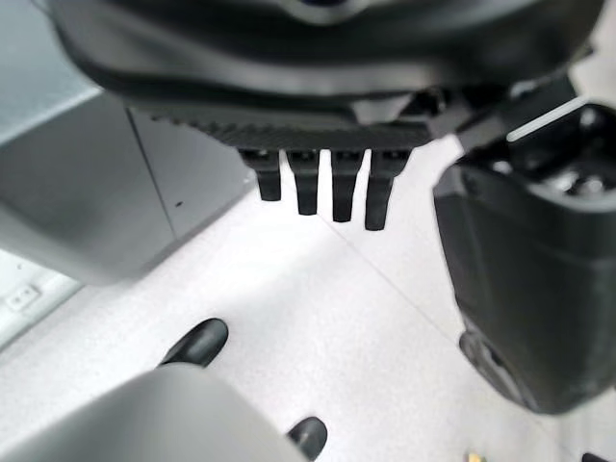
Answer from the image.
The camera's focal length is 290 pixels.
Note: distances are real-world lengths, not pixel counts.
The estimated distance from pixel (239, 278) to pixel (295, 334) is 156 millimetres.
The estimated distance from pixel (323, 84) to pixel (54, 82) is 181 millimetres.
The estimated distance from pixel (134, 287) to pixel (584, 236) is 599 millimetres.
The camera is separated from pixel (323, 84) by 78 millimetres.
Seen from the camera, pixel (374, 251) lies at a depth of 687 millimetres.
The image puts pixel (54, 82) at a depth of 164 millimetres.
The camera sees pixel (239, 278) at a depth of 574 millimetres.
